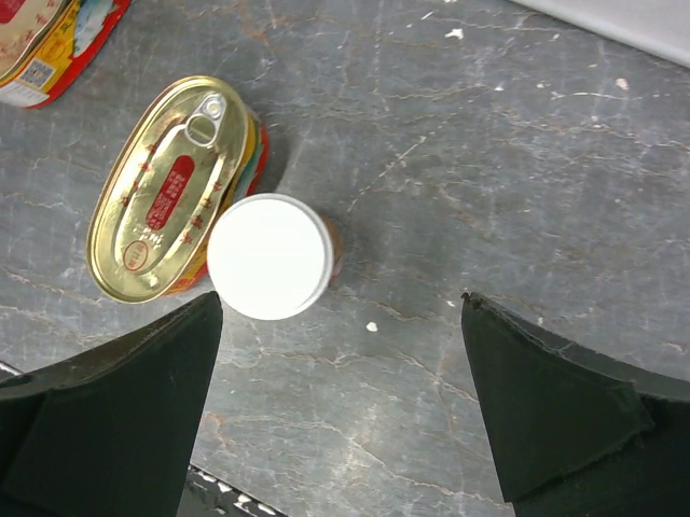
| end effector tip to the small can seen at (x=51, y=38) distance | 10.6 inches |
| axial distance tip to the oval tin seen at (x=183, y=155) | 5.1 inches |
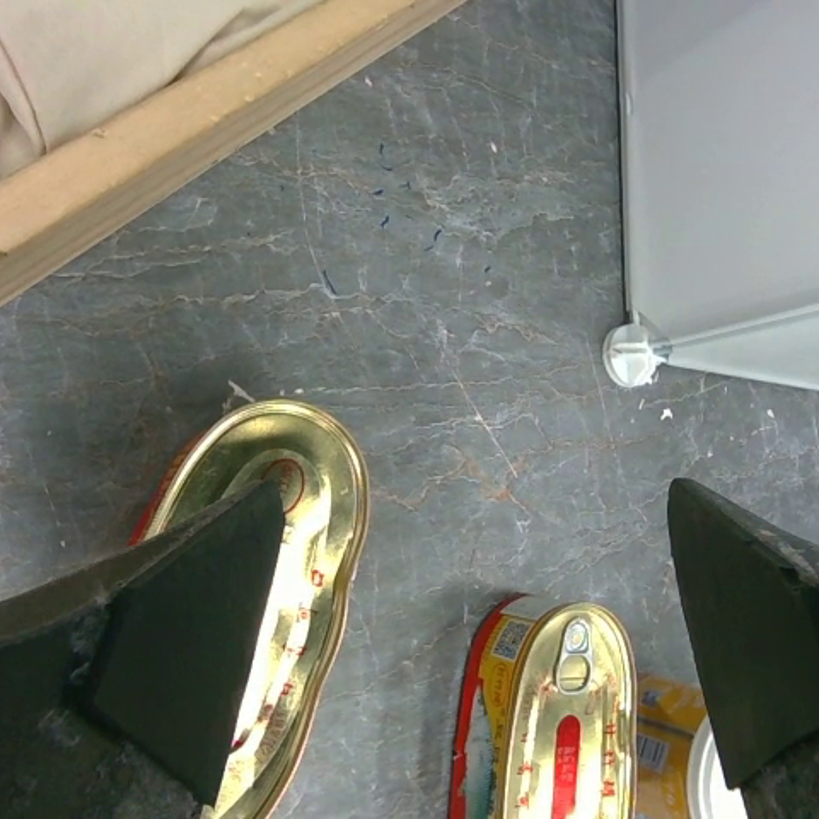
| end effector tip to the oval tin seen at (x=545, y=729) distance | 6.9 inches |
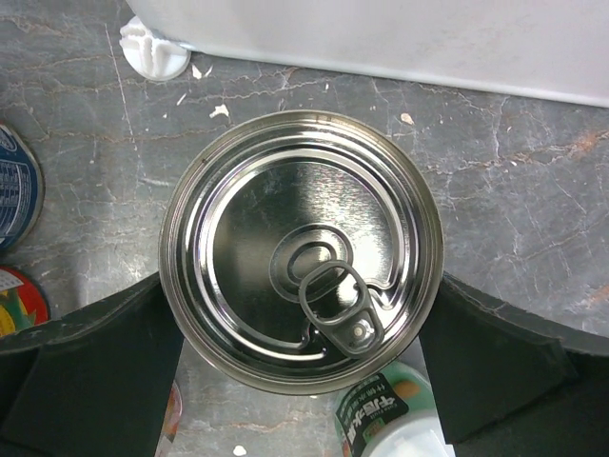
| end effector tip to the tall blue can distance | 5.9 inches |
